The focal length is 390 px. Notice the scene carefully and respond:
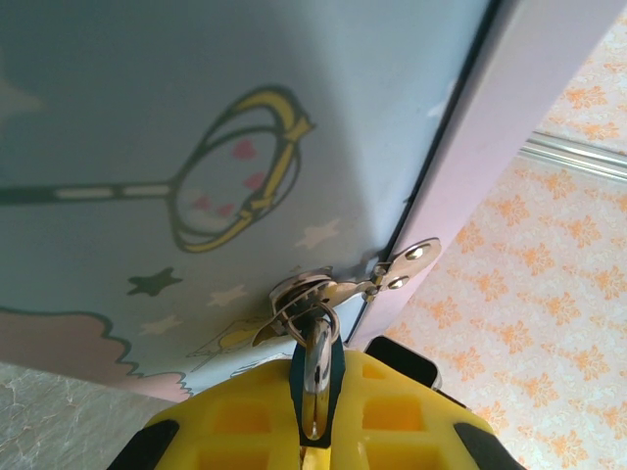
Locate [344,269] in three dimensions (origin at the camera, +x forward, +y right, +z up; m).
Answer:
(0.078, 0.007, -0.007)

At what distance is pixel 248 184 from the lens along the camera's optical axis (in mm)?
46

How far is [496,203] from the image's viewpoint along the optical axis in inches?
27.53

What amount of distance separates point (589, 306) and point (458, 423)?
75.1 cm

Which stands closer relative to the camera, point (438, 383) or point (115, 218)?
point (115, 218)

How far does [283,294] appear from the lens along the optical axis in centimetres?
7.4

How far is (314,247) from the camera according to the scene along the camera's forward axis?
6.5 centimetres

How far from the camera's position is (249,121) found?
38mm

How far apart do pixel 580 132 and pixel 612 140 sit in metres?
0.050

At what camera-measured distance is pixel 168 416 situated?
65 millimetres

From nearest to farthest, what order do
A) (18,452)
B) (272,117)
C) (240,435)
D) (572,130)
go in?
(272,117), (240,435), (18,452), (572,130)

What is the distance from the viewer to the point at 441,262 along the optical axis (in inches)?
27.29

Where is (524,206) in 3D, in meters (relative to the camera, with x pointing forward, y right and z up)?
(0.692, 0.391, 0.054)

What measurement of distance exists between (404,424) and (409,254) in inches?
1.28

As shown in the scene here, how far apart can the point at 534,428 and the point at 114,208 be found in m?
0.784

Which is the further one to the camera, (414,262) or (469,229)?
(469,229)

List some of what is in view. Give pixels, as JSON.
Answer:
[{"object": "padlock", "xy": [297, 387]}]

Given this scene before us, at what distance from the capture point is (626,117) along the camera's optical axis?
1.873 ft
